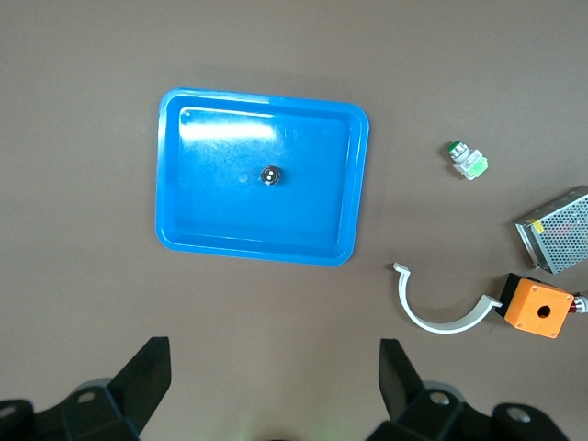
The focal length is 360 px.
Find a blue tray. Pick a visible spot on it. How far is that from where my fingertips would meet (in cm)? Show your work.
Where the fingertips would meet: pixel (274, 359), depth ≈ 16.4 cm
Blue tray: pixel (219, 137), depth ≈ 59.1 cm
Forward = object depth - fingertip depth = 59.1 - 16.4 = 42.7 cm
Right of the fingertips ≈ -11.9 cm
Down from the fingertips ≈ -20.7 cm
Total distance = √(forward² + right² + down²) = √(42.7² + (-11.9)² + (-20.7)²) = 48.9 cm
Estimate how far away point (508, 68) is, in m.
0.564
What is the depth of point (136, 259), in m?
0.631
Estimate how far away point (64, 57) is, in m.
0.573
